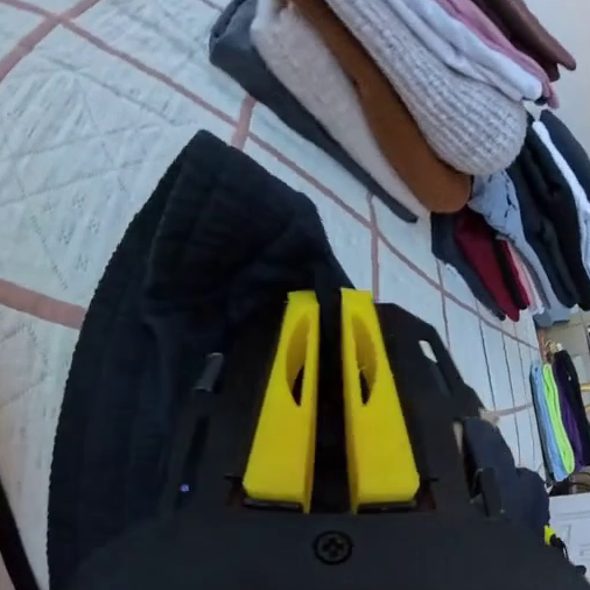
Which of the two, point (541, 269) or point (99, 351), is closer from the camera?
point (99, 351)

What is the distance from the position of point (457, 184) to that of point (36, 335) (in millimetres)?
548

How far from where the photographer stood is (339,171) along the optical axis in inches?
17.27

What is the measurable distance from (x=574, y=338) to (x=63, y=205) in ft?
17.492

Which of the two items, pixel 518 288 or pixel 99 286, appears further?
pixel 518 288

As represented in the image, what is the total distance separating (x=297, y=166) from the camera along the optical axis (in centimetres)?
37.8

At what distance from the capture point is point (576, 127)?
6.987 feet

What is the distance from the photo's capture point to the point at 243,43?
29.6 centimetres

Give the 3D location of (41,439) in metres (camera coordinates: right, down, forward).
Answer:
(-0.146, 0.081, 0.144)

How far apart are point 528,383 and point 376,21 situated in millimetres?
1256

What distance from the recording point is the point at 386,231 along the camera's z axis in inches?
19.11

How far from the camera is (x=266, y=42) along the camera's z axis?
0.290m

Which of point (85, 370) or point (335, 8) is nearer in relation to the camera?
point (85, 370)

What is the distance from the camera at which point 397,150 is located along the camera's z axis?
396 mm

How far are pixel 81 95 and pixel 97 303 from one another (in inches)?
7.06

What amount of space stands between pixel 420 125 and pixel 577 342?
500.7 centimetres

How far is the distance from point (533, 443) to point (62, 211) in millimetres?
1305

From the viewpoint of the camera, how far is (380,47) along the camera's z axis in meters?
0.257

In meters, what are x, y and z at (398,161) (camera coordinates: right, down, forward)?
(0.140, -0.184, 0.414)

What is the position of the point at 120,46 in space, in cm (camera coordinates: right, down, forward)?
(-17.7, -24.4, 24.2)

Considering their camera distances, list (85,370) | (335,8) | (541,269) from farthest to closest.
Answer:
1. (541,269)
2. (335,8)
3. (85,370)

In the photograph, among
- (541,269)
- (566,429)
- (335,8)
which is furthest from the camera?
(566,429)

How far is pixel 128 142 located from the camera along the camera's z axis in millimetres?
234
